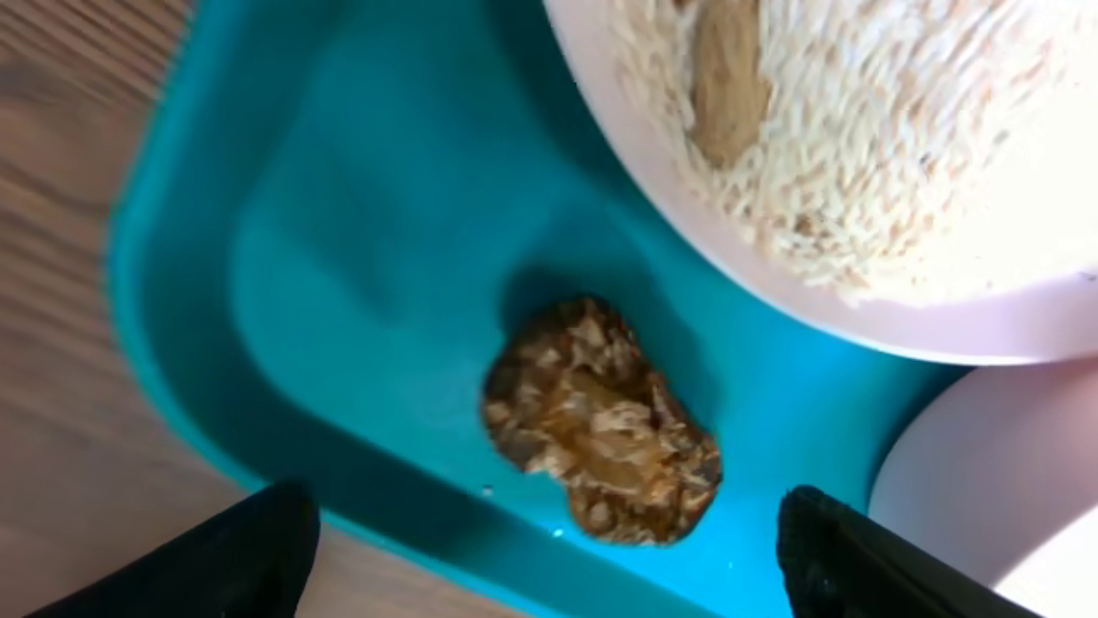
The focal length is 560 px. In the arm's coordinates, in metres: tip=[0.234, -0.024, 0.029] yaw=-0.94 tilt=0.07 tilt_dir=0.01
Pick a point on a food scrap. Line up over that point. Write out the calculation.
Food scrap: at (601, 421)
Going straight down, the gripper lands at: (542, 437)
Offset right in the image ≈ 0.012 m
Offset up in the image ≈ 0.003 m
Image right, in the arm's axes = (cos(yaw), sin(yaw)) = (cos(-0.94), sin(-0.94)) = (0.590, -0.808)
Image up, in the arm's axes = (-sin(yaw), cos(yaw)) = (0.808, 0.590)
Move = offset right * image right + offset up * image up = 0.012 * (0.590, -0.808) + 0.003 * (0.808, 0.590) = (0.010, -0.008) m
New position = tip + move = (0.234, -0.024) + (0.010, -0.008) = (0.244, -0.032) m
Length of the move = sqrt(0.010^2 + (-0.008)^2) = 0.013 m
Lined up already (within 0.02 m)? 0.013 < 0.02, so yes
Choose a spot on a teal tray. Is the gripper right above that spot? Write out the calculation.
Teal tray: at (328, 258)
Going straight down, the gripper lands at: (542, 437)
Offset right in the image ≈ -0.044 m
Offset up in the image ≈ 0.032 m
Image right, in the arm's axes = (cos(yaw), sin(yaw)) = (cos(-0.94), sin(-0.94)) = (0.590, -0.808)
Image up, in the arm's axes = (-sin(yaw), cos(yaw)) = (0.808, 0.590)
Move = offset right * image right + offset up * image up = -0.044 * (0.590, -0.808) + 0.032 * (0.808, 0.590) = (0.000, 0.054) m
New position = tip + move = (0.234, -0.024) + (0.000, 0.054) = (0.234, 0.030) m
Length of the move = sqrt(0.000^2 + 0.054^2) = 0.054 m
Lined up (within 0.02 m)? 0.054 >= 0.02, so no
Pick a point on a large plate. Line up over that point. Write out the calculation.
Large plate: at (961, 299)
Going straight down, the gripper lands at: (542, 437)
Offset right in the image ≈ 0.090 m
Offset up in the image ≈ 0.025 m
Image right, in the arm's axes = (cos(yaw), sin(yaw)) = (cos(-0.94), sin(-0.94)) = (0.590, -0.808)
Image up, in the arm's axes = (-sin(yaw), cos(yaw)) = (0.808, 0.590)
Move = offset right * image right + offset up * image up = 0.090 * (0.590, -0.808) + 0.025 * (0.808, 0.590) = (0.073, -0.058) m
New position = tip + move = (0.234, -0.024) + (0.073, -0.058) = (0.307, -0.082) m
Length of the move = sqrt(0.073^2 + (-0.058)^2) = 0.093 m
Lined up already (within 0.02 m)? 0.093 >= 0.02, so no
